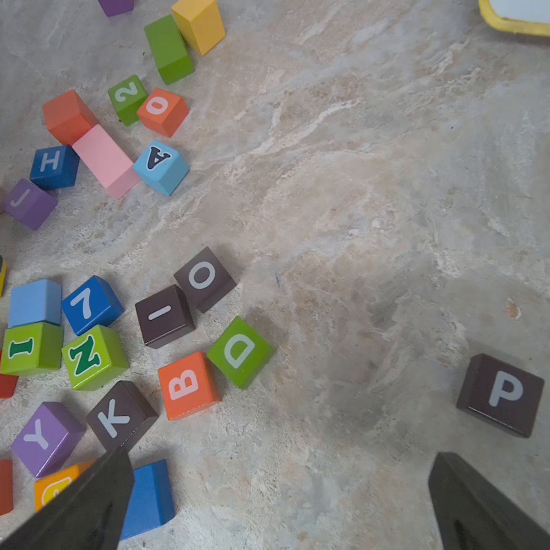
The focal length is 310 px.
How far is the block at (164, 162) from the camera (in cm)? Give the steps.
True span ≈ 3.3 cm
Opposite edges: (148, 185), (174, 150)
Span in pixels = √((174 − 148)² + (185 − 150)²) = 44 px
Depth = focal length × true span / span in pixels = 310 × 3.3 / 44 = 23.2 cm
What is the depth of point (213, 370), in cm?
20.4
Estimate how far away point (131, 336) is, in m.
0.223
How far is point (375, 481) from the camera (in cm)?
17.3
